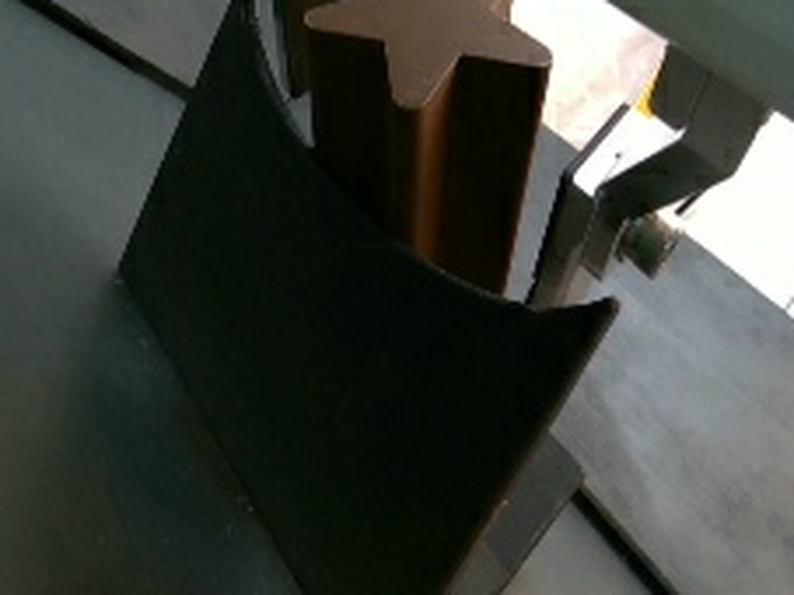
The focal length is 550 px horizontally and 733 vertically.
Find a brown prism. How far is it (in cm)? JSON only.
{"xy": [428, 96], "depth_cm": 10.1}
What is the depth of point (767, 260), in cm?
46.0
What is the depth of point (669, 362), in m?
0.35
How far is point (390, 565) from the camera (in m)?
0.11
